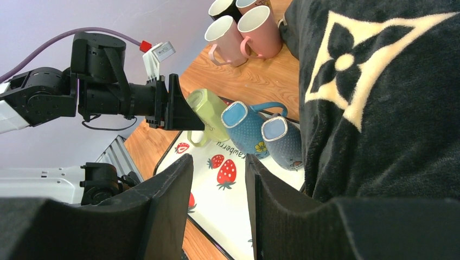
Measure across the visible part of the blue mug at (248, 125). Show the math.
Real size ≈ 8.9 cm
Edges: (238, 149), (258, 104)
Size in the image = √((258 - 238)² + (149 - 104)²) = 49 px
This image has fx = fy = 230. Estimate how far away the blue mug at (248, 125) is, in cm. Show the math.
Distance = focal length · real size / size in the image = 230 · 8.9 / 49 = 41.8 cm
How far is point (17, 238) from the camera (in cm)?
3.0
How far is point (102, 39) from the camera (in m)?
0.338
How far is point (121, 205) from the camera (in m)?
0.067
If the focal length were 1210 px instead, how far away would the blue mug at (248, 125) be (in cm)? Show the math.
Distance = focal length · real size / size in the image = 1210 · 8.9 / 49 = 219.8 cm
